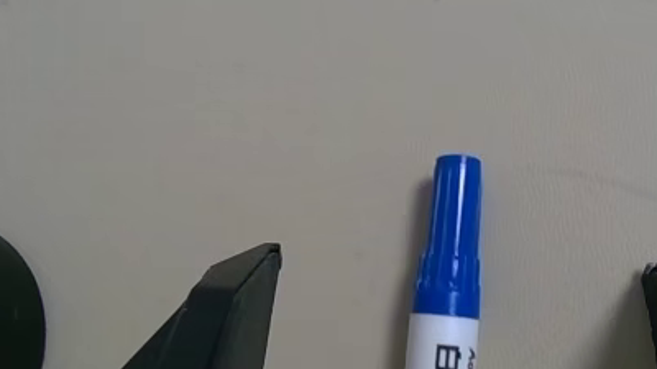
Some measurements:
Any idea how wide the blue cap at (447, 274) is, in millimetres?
About 10 millimeters.
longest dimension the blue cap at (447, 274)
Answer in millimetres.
About 33 millimeters.
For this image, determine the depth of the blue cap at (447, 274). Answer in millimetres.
About 129 millimeters.
